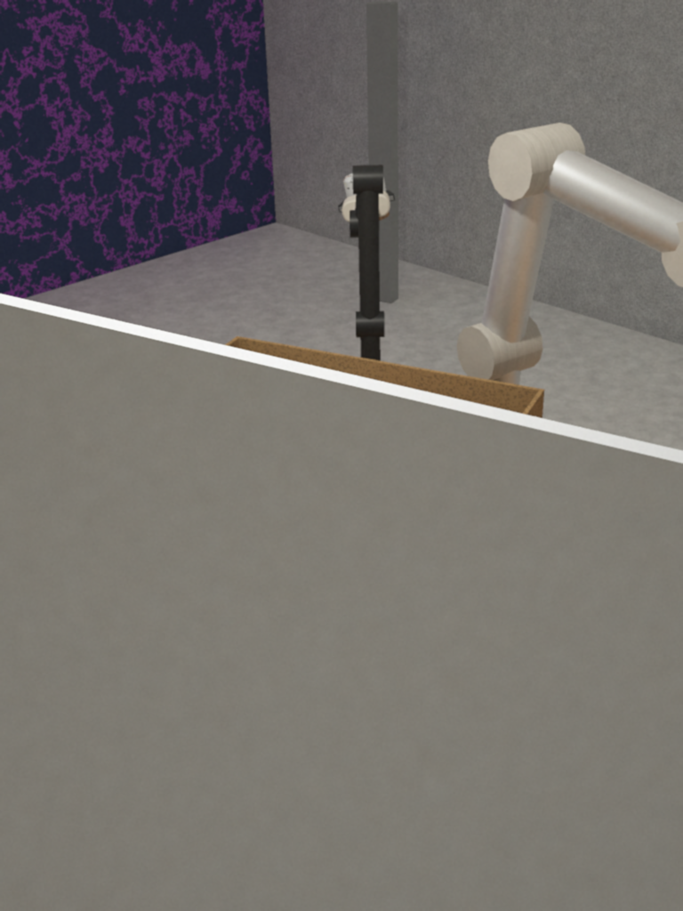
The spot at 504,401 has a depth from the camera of 1.82 meters.
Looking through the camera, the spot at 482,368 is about 1.93 meters away.
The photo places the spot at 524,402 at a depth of 1.81 meters.
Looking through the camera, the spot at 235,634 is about 1.23 meters away.
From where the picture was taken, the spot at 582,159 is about 1.69 meters away.
